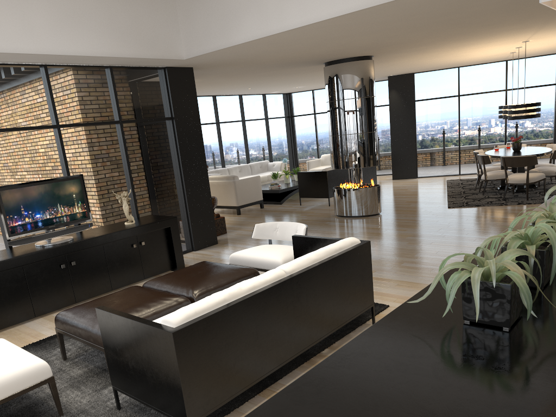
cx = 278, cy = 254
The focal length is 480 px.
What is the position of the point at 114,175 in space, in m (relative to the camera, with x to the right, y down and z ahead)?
(-2.22, -1.07, 6.49)

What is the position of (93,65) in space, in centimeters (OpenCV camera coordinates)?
(-234, -240, 608)

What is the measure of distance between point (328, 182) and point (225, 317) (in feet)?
25.3

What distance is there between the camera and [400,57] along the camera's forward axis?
887 centimetres

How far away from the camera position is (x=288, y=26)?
5.19m

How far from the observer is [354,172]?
8.70 metres

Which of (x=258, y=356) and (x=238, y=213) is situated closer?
(x=258, y=356)

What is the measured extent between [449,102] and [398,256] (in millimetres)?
8013

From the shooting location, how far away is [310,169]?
13.5 m

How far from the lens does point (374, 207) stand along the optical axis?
28.5ft

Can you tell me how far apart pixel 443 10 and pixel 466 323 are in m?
4.67

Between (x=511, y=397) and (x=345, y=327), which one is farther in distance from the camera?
(x=345, y=327)

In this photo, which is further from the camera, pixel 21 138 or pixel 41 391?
pixel 21 138

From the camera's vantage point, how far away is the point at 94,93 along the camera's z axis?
20.3ft

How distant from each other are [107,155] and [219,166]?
684cm

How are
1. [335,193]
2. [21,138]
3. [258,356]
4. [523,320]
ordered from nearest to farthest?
[523,320], [258,356], [21,138], [335,193]

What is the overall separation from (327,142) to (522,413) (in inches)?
569

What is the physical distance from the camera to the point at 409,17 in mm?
5242

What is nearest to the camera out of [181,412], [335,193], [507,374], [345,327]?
[507,374]

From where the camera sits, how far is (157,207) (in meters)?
7.05

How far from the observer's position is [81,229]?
5.71 m

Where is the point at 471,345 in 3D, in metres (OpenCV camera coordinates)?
(0.55, 0.26, 1.37)

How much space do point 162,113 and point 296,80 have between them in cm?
503
